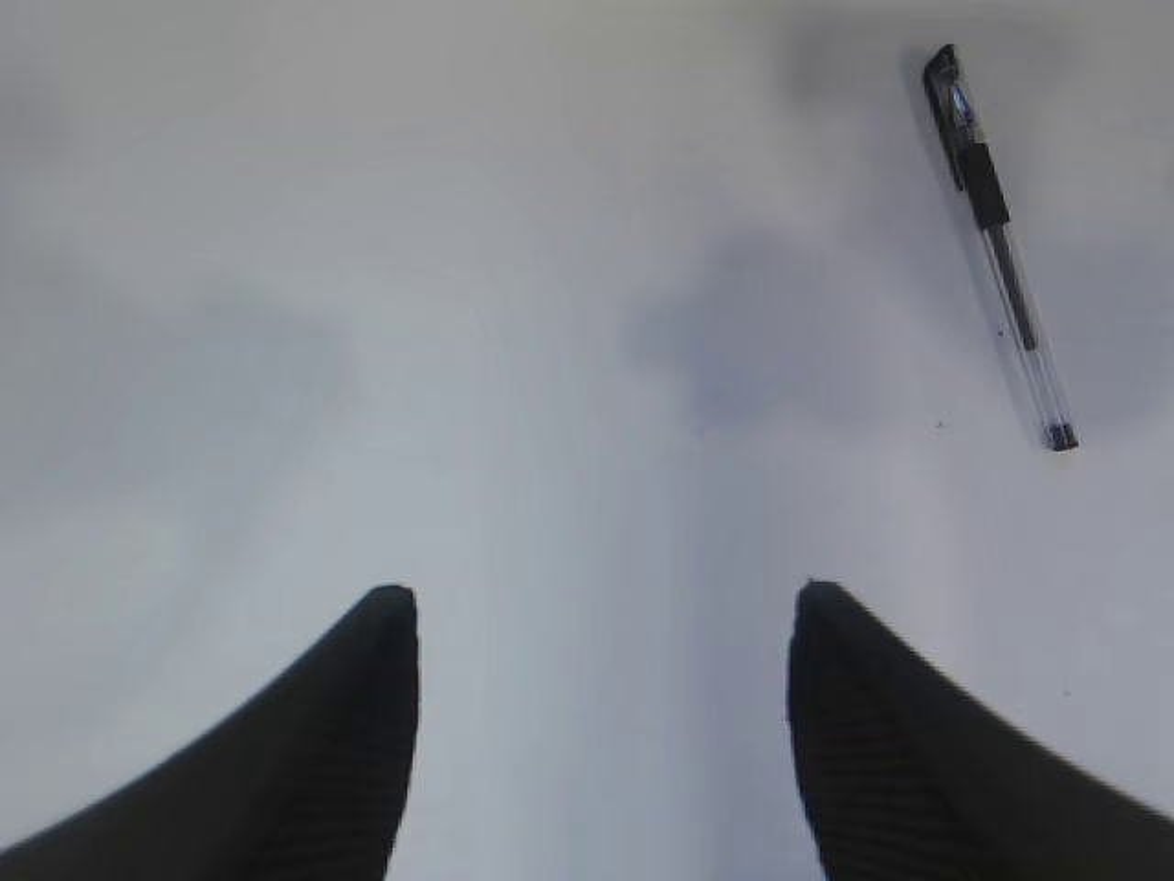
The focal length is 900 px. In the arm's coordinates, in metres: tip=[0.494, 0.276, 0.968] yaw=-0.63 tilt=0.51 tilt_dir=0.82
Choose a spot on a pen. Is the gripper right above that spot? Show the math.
Pen: at (1000, 239)
Going straight down, the gripper lands at: (560, 578)
Error right in the picture ≈ 0.156 m
Error up in the picture ≈ 0.120 m
Picture right, in the arm's axes = (cos(yaw), sin(yaw)) = (cos(-0.63), sin(-0.63)) = (0.808, -0.589)
Picture up, in the arm's axes = (-sin(yaw), cos(yaw)) = (0.589, 0.808)
Move = error right · picture right + error up · picture up = 0.156 · (0.808, -0.589) + 0.120 · (0.589, 0.808) = (0.197, 0.005) m
New position = tip + move = (0.494, 0.276) + (0.197, 0.005) = (0.691, 0.281) m
Length of the move = √(0.197² + 0.005²) = 0.197 m
Lined up (within 0.02 m)? 0.197 ≥ 0.02, so no
